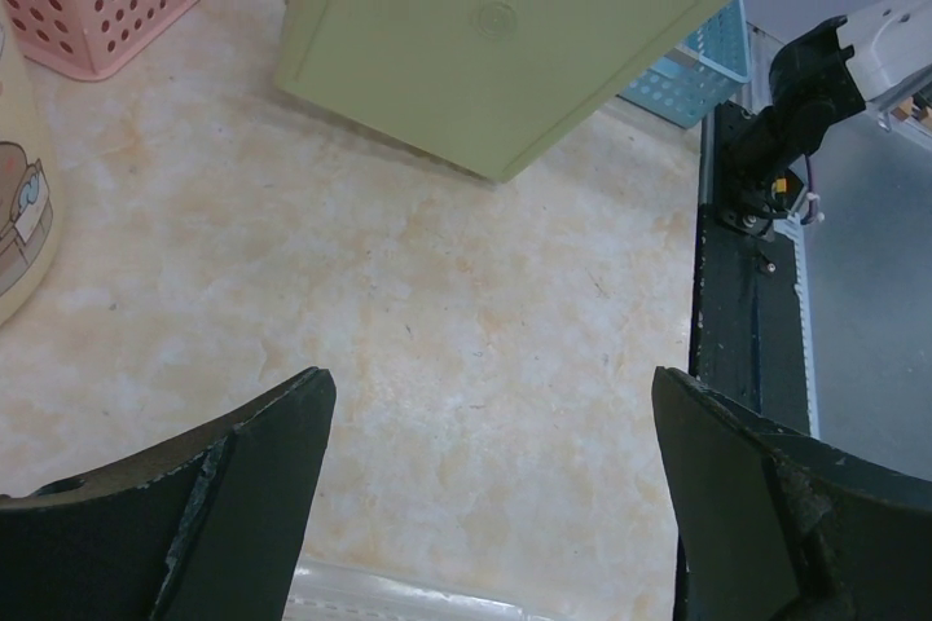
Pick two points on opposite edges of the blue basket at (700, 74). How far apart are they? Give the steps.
True span ≈ 12.7 cm
Edge pixels: (653, 111), (747, 35)
Apparent span = √((747 − 653)² + (111 − 35)²) = 121 px
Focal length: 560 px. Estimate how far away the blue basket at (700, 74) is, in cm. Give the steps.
Distance from the camera = focal length × true span / apparent span = 560 × 12.7 / 121 = 58.8 cm
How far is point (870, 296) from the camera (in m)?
0.602
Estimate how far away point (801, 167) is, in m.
0.664
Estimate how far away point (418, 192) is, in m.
0.445
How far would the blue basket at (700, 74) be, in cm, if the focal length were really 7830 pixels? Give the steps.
Distance from the camera = focal length × true span / apparent span = 7830 × 12.7 / 121 = 821.8 cm
